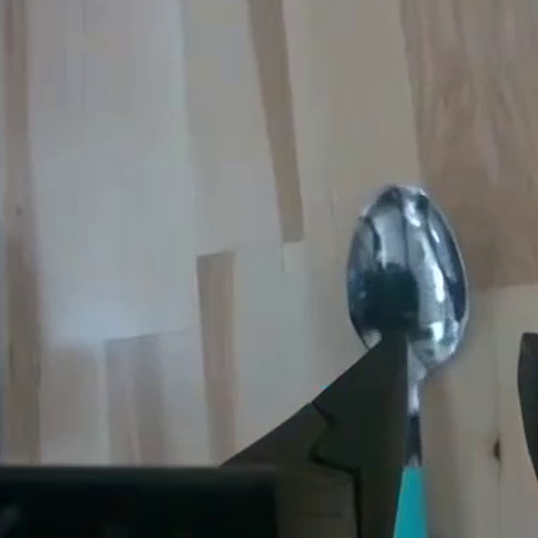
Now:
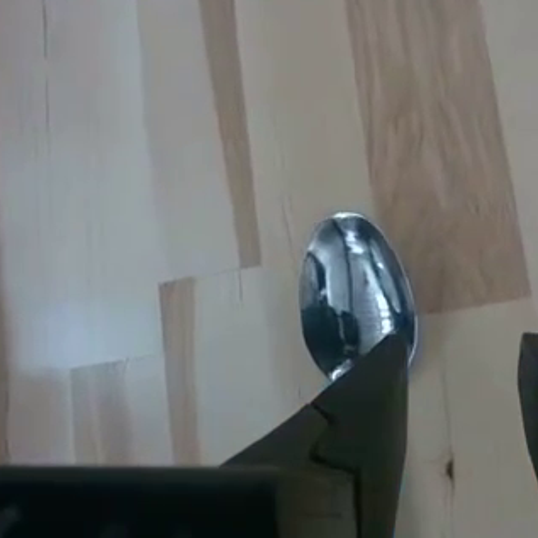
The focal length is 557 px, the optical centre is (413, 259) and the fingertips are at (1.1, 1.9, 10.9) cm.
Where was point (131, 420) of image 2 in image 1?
[166, 395]
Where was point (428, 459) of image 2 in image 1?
[476, 438]
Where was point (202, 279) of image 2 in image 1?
[242, 252]
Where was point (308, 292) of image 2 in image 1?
[354, 266]
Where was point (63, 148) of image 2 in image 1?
[99, 121]
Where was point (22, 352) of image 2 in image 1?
[55, 324]
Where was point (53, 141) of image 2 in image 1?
[88, 113]
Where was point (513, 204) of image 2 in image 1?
out of view
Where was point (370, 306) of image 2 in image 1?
[427, 276]
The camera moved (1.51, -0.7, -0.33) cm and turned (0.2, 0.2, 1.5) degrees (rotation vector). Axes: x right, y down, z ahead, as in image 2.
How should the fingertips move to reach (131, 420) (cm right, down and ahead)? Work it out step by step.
In image 1: (166, 395)
Lens distortion: small
Without the rotation = (166, 395) rotated by (-0.2, -0.2, -1.5) degrees = (167, 404)
Disparity in x = 167 - 131 = 36 px
Pixels from centre = 167 - 413 = -246 px
Depth = (focal length × move right - pixels from centre × move ahead) / disparity = (557 × 1.51 - (-246) × (-0.33)) / 36 = (841.07 - 81.18) / 36 = 759.89 / 36 = 21.1 cm
Right of the camera ≈ -10.8 cm
Down from the camera ≈ 6.2 cm
From the fingertips = (right, down, depth) - fingertips = (-10.8, 6.2, 21.1) - (1.1, 1.9, 10.9) = (-11.9, 4.3, 10.2) cm
Between the fingers? no
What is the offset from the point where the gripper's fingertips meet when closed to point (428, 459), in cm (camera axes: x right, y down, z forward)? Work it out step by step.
In image 1: (476, 438)
Lens distortion: small
Without the rotation = (476, 438) rotated by (-0.2, -0.2, -1.5) degrees = (479, 438)
Disparity in x = 479 - 428 = 51 px
Pixels from centre = 479 - 413 = 66 px
Depth = (focal length × move right - pixels from centre × move ahead) / disparity = (557 × 1.51 - 66 × (-0.33)) / 51 = (841.07 - (-21.78)) / 51 = 862.85 / 51 = 16.9 cm
Right of the camera = (x - centre x) × depth / focal length = (428 - 413) × 16.9 / 557 = 0.5 cm
Down from the camera = (y - centre y) × depth / focal length = (459 - 259) × 16.9 / 557 = 6.1 cm
From the fingertips = (right, down, depth) - fingertips = (0.5, 6.1, 16.9) - (1.1, 1.9, 10.9) = (-0.6, 4.2, 6.0) cm
Between the fingers? no
